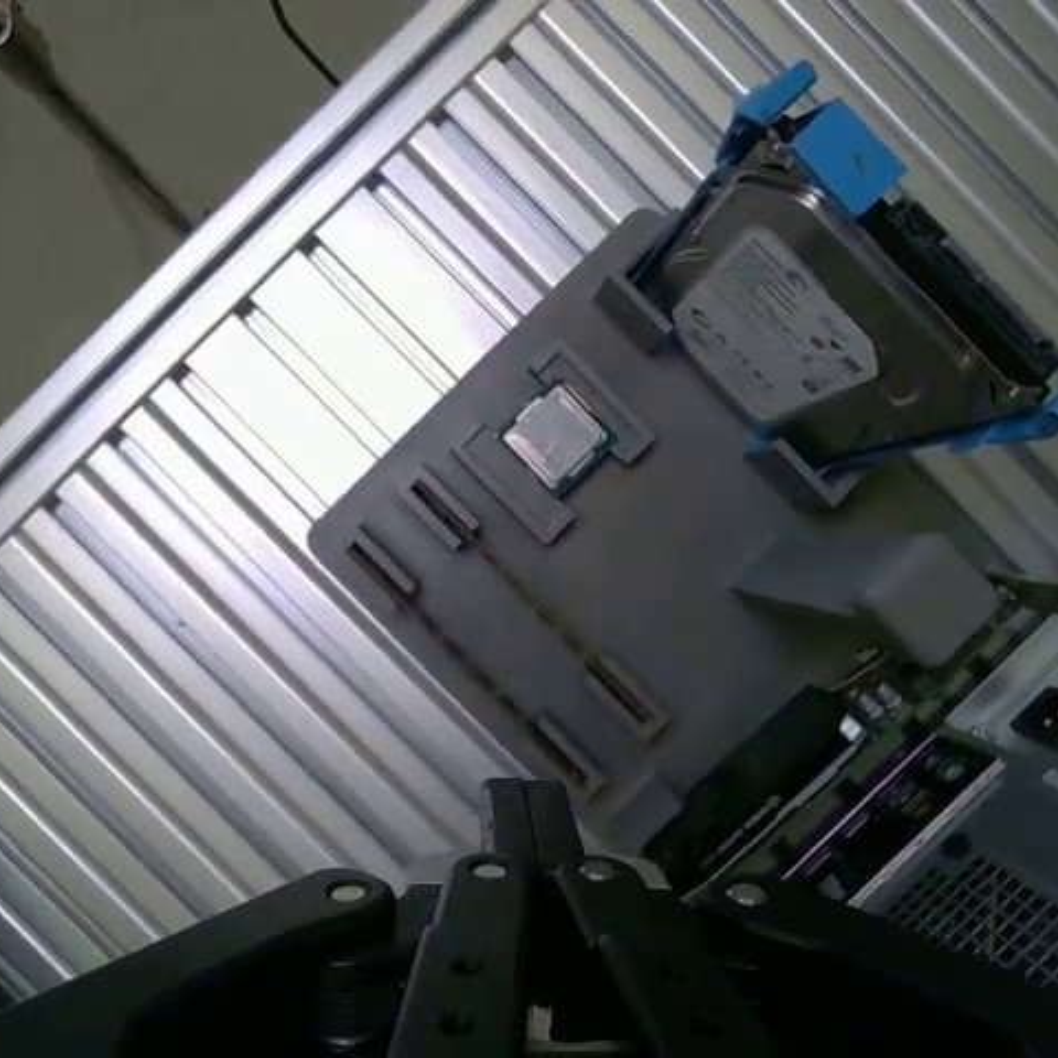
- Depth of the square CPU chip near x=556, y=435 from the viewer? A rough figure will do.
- approx. 36 centimeters
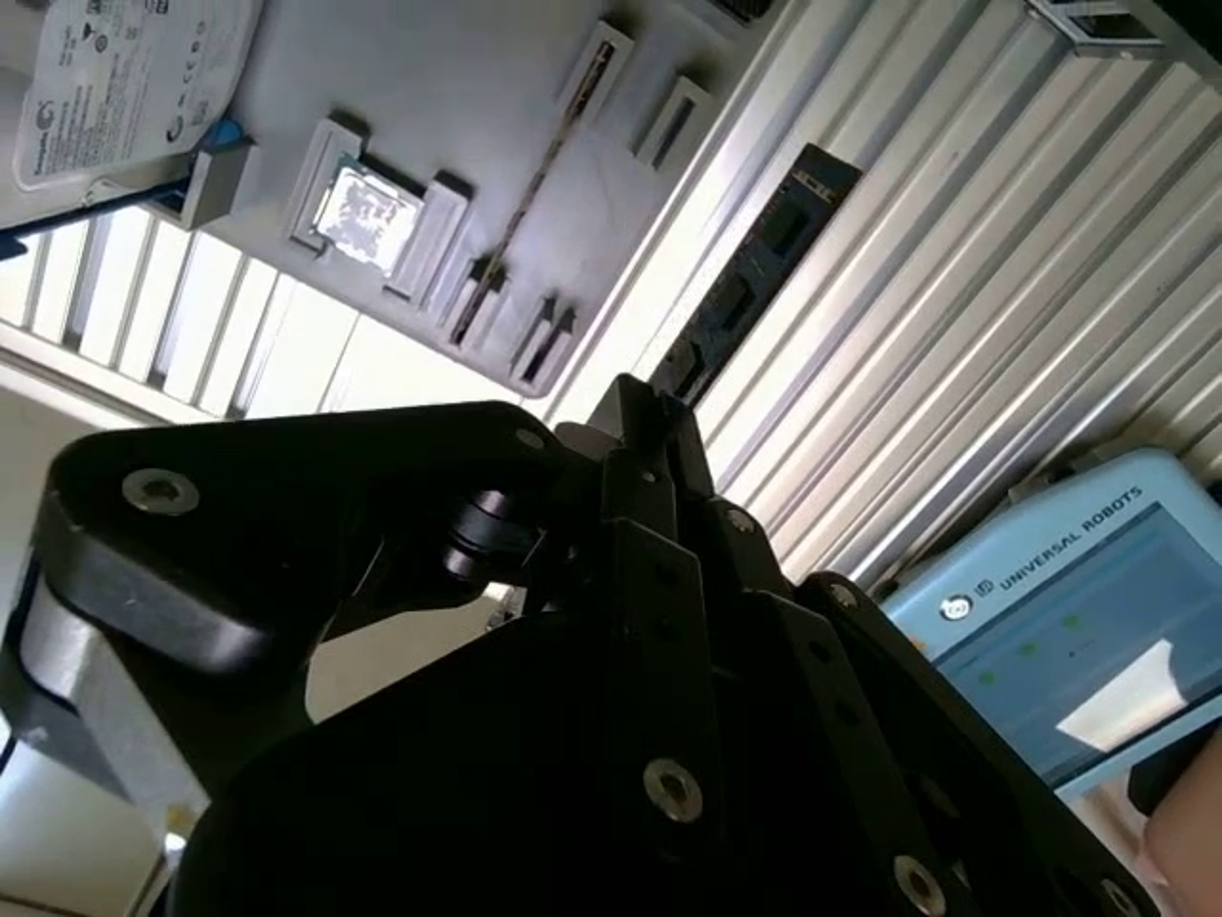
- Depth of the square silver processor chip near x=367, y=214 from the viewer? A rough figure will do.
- approx. 31 centimeters
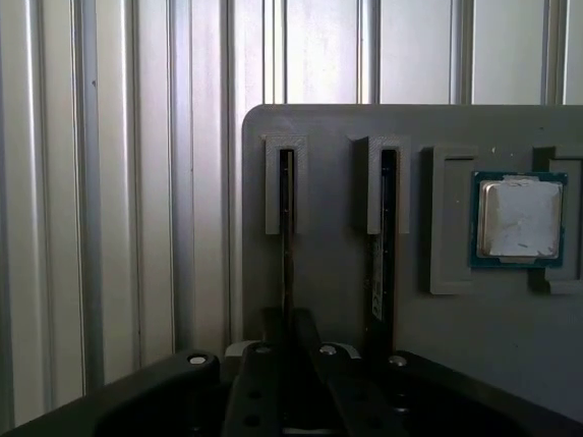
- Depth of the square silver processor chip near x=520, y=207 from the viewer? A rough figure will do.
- approx. 15 centimeters
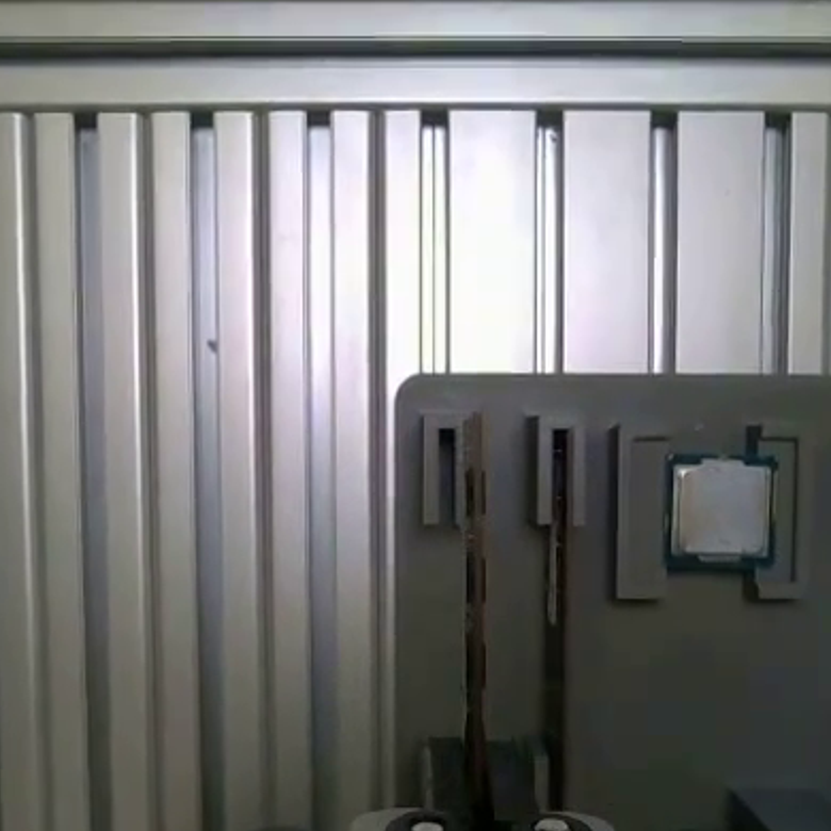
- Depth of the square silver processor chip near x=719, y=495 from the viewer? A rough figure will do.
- approx. 27 centimeters
